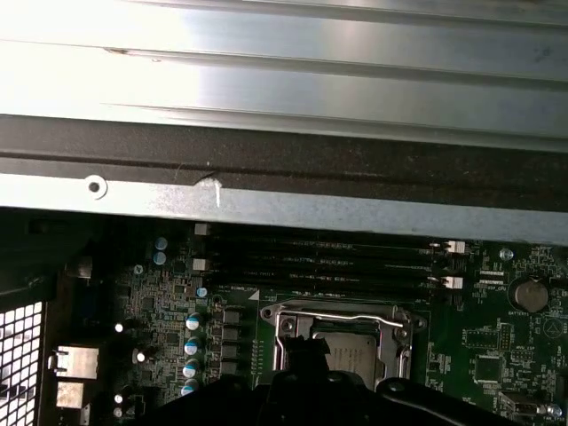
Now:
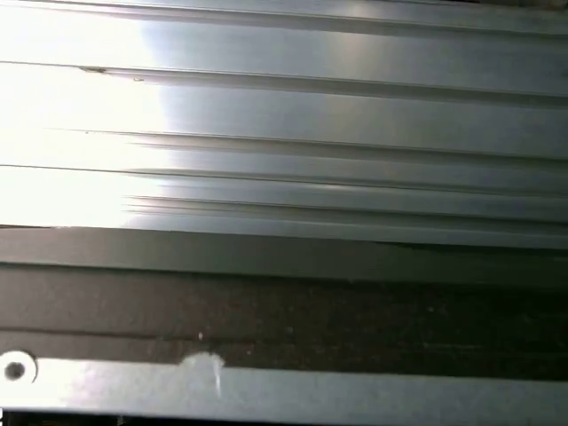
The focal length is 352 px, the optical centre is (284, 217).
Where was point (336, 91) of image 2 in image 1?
[334, 72]
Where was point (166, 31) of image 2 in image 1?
[182, 16]
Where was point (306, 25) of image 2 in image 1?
[308, 12]
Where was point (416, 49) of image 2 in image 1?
[406, 35]
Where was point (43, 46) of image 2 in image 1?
[73, 29]
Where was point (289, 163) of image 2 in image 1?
hidden
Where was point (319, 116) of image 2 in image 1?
[318, 94]
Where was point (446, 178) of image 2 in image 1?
hidden
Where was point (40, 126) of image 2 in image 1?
[68, 101]
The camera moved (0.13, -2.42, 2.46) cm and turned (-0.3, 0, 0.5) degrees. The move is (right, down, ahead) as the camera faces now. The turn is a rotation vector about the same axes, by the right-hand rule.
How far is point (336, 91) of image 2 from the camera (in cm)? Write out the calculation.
Match in image 1: (334, 72)
Lens distortion: small
Without the rotation = (334, 72) rotated by (0.3, 0, -0.5) degrees = (333, 69)
Disparity in y = 69 − 91 = -22 px
Pixels from centre = 69 − 217 = -148 px
Depth = (focal length × move down − pixels from centre × move ahead) ÷ disparity = (352 × (-2.42) − (-148) × 2.46) ÷ (-22) = (-851.84 − (-364.08)) ÷ (-22) = -487.76 ÷ (-22) = 22.2 cm
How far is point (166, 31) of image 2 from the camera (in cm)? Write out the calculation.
Match in image 1: (182, 16)
Lens distortion: small
Without the rotation = (182, 16) rotated by (0.3, 0, -0.5) degrees = (180, 14)
Disparity in y = 14 − 31 = -17 px
Pixels from centre = 14 − 217 = -203 px
Depth = (focal length × move down − pixels from centre × move ahead) ÷ disparity = (352 × (-2.42) − (-203) × 2.46) ÷ (-17) = (-851.84 − (-499.38)) ÷ (-17) = -352.46 ÷ (-17) = 20.7 cm
